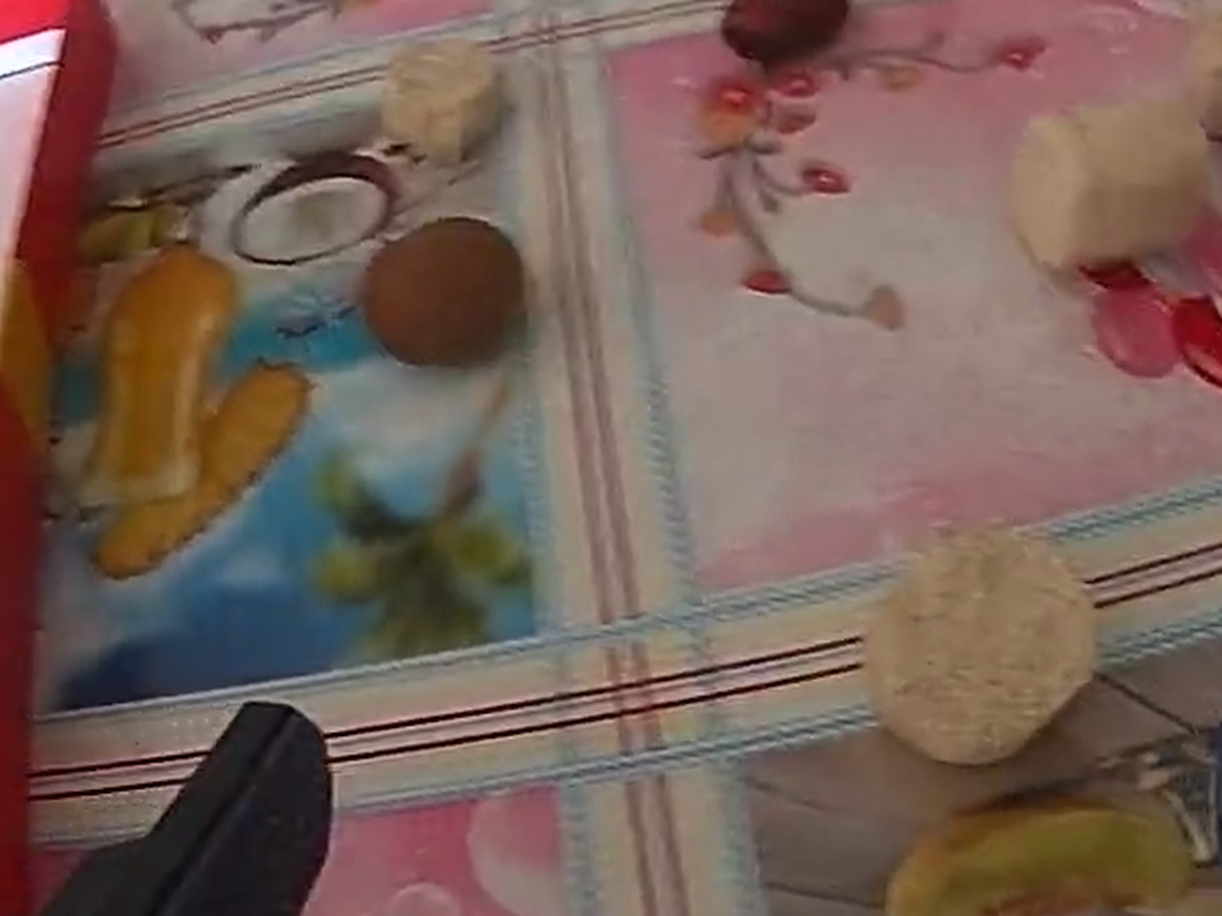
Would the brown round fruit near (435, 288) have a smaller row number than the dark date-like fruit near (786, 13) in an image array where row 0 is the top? no
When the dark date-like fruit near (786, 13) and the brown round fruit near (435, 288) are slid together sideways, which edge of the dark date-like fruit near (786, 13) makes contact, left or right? left
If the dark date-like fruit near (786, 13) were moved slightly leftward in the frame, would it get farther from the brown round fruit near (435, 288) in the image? no
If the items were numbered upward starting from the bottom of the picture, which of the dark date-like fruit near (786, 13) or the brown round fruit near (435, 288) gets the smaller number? the brown round fruit
